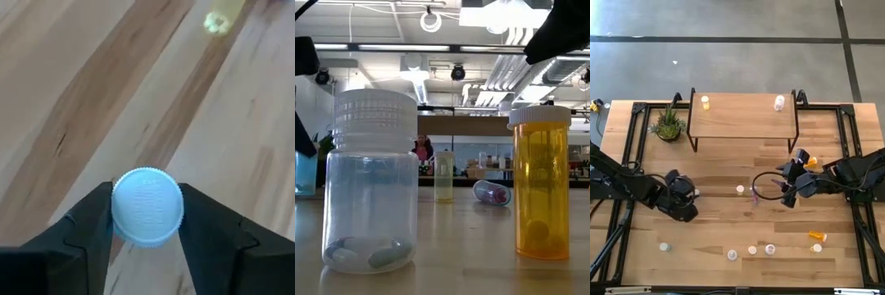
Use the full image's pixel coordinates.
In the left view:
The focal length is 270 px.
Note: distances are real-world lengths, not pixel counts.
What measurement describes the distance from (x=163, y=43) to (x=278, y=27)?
97 mm

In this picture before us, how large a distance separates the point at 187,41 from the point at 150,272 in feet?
0.56

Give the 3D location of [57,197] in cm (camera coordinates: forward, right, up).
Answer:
(16.0, -5.6, -3.1)

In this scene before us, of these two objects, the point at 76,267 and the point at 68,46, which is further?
the point at 68,46

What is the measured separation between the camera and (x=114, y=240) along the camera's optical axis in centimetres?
15.5

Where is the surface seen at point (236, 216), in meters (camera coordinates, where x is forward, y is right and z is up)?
(0.078, 0.025, -0.020)

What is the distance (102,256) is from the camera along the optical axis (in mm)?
75

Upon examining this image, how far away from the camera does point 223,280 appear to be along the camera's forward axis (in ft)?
0.23

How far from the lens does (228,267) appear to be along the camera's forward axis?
6.7 centimetres

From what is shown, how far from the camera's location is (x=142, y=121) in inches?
7.26

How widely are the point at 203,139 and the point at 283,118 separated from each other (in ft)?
0.20

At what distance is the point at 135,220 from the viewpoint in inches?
3.58

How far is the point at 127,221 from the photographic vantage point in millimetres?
90

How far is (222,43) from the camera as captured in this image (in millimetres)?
215

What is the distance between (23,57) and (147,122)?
0.11 m

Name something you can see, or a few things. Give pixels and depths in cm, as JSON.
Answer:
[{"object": "pale blue bottle", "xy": [147, 207], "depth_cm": 9.3}]

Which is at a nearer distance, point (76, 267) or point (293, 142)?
point (76, 267)

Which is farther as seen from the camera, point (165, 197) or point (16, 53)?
point (16, 53)
